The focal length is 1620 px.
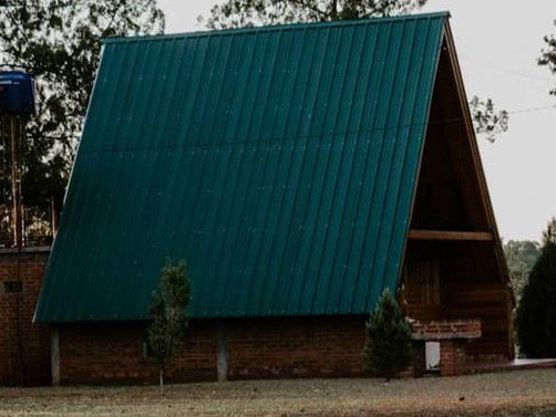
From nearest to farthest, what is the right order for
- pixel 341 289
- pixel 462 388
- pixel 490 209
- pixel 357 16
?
pixel 462 388, pixel 341 289, pixel 490 209, pixel 357 16

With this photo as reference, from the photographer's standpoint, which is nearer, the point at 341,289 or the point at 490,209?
the point at 341,289

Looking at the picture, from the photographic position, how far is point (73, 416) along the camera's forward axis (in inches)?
882

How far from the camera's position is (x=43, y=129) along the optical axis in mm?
40549

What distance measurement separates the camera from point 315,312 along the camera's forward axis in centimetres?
3110

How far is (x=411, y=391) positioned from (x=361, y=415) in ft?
18.5

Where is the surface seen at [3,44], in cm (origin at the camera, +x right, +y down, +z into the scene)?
(-675, -403, 3990)

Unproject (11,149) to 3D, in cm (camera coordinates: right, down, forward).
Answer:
(-618, -136, 3765)

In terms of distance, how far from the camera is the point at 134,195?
1357 inches

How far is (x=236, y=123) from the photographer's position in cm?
3461

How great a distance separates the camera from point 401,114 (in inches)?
1304

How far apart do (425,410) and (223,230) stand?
12607 mm

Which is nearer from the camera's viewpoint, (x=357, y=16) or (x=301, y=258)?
(x=301, y=258)

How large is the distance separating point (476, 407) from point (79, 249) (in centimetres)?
1459

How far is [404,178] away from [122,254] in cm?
609

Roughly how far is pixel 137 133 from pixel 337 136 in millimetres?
4620

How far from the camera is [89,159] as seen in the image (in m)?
35.2

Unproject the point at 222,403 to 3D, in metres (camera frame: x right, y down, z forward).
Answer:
(-0.84, 2.94, 24.49)

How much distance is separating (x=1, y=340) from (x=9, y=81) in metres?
5.55

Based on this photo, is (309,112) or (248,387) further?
(309,112)

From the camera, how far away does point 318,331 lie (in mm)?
31860

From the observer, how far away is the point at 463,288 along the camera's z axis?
128 feet

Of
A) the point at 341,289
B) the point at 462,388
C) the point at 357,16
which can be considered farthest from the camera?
the point at 357,16
